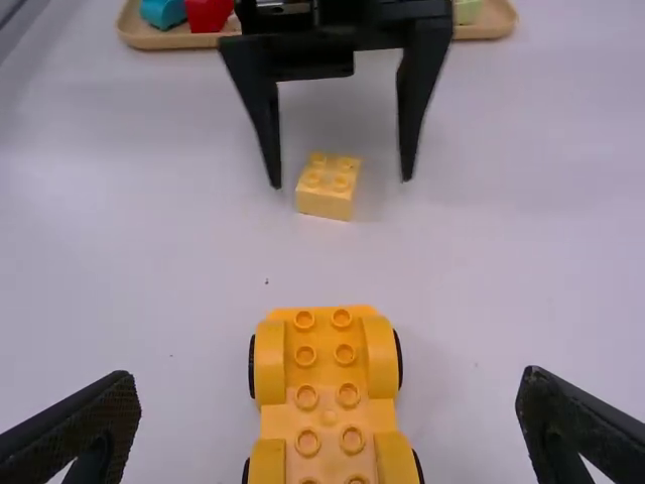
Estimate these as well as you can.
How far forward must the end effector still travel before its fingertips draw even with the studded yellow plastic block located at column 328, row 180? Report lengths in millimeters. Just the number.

152

